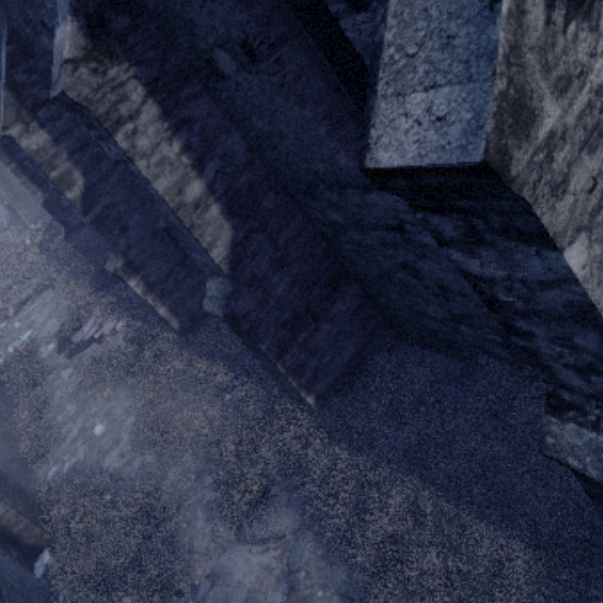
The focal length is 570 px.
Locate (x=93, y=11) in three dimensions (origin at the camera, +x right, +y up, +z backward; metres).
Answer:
(-1.98, 2.74, -4.90)

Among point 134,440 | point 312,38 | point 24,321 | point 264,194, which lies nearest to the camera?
point 312,38

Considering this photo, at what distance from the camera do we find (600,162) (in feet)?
7.32

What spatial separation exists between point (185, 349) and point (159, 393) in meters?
0.92

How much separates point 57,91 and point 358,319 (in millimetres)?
4309

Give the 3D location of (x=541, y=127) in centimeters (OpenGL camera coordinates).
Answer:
(85, 63, -199)

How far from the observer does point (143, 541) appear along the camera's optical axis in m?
7.91

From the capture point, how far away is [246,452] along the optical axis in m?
7.44

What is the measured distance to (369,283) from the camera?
6.85m

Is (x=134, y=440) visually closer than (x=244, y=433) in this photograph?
No

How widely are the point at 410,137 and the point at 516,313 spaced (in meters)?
1.09

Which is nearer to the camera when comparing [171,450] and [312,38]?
[312,38]

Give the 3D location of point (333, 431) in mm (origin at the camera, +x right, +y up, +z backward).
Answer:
(349, -1432, -7001)

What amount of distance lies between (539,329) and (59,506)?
872 cm

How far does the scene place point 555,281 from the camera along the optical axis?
2348 mm

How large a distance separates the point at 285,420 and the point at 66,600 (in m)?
3.52

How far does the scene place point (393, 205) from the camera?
5039 millimetres

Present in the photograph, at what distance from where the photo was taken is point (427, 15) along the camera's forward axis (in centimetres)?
208

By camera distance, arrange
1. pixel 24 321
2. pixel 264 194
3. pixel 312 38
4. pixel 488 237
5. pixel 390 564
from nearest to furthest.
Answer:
1. pixel 488 237
2. pixel 312 38
3. pixel 390 564
4. pixel 264 194
5. pixel 24 321

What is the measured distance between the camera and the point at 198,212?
585 centimetres

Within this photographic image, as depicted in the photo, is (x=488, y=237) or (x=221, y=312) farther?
(x=221, y=312)

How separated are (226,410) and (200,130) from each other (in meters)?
4.39

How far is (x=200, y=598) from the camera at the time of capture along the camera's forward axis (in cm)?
690
